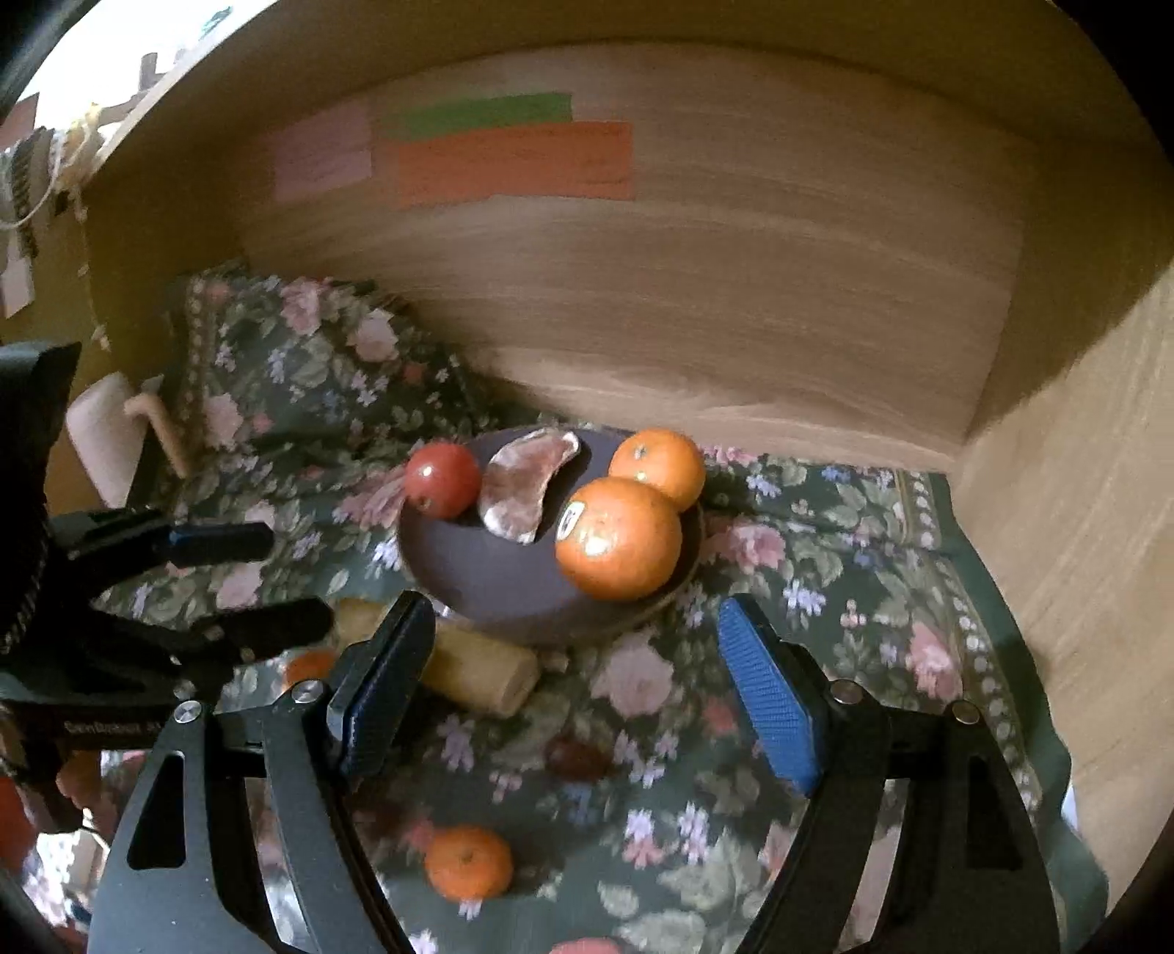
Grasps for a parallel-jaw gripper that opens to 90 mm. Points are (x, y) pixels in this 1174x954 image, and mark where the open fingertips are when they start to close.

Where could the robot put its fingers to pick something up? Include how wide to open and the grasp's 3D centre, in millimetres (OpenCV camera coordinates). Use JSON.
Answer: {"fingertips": [[565, 801], [586, 728]], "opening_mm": 37, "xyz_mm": [1, 121, 171]}

